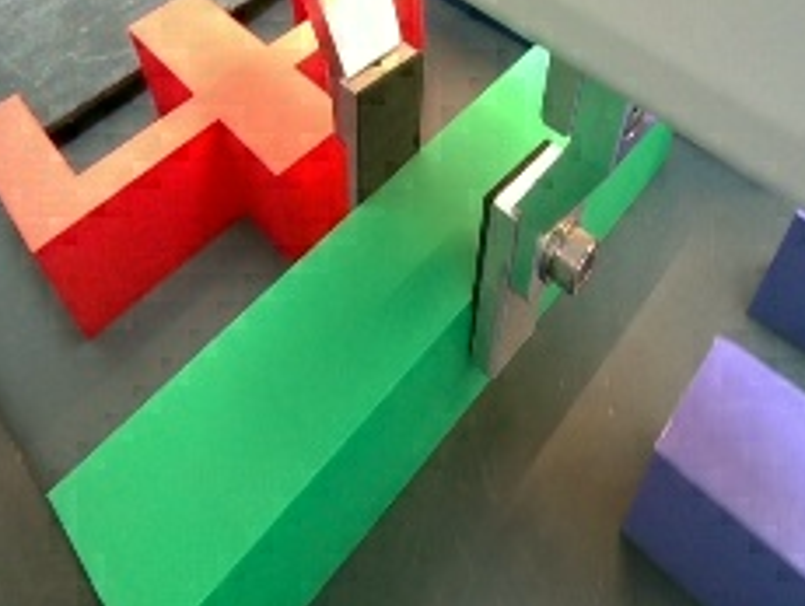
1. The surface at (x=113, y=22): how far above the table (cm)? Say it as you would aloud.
two centimetres
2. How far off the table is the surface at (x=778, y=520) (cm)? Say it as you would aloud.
three centimetres
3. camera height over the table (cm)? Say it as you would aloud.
thirteen centimetres
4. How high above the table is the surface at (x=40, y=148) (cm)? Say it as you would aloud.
three centimetres
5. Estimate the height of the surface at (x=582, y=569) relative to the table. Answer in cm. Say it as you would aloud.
zero centimetres
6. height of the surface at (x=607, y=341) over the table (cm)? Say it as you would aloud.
zero centimetres
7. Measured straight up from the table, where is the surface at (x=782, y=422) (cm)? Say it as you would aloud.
three centimetres
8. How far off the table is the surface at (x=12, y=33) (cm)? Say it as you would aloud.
three centimetres
